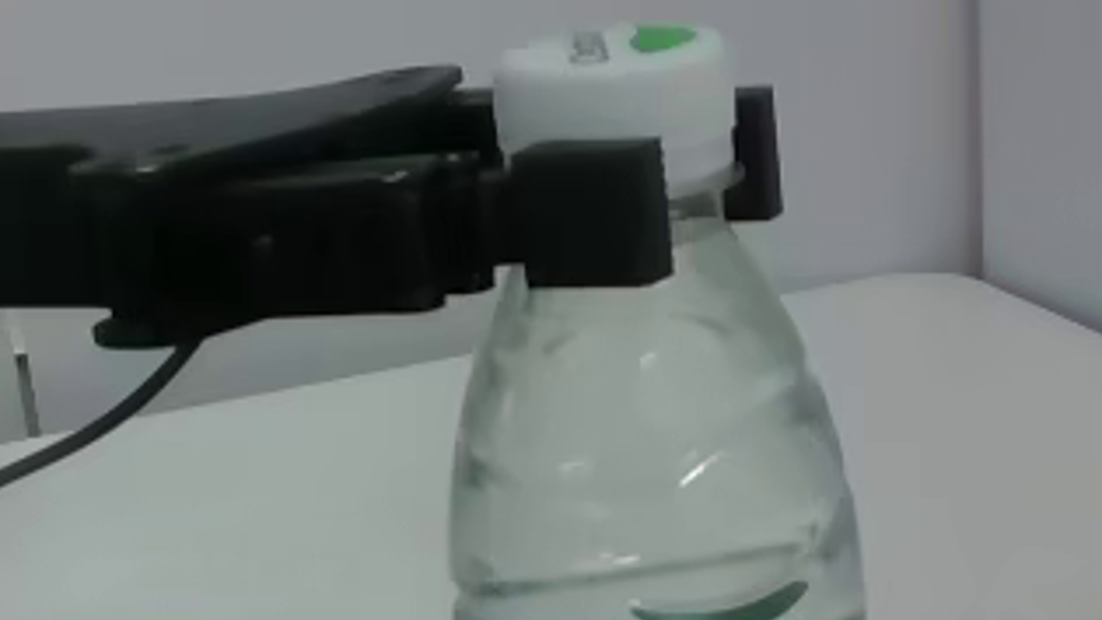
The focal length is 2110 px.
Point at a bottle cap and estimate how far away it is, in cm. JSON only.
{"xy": [620, 82], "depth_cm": 27.4}
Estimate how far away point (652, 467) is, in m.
0.294
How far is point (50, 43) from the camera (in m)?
0.726
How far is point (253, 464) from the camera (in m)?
0.707
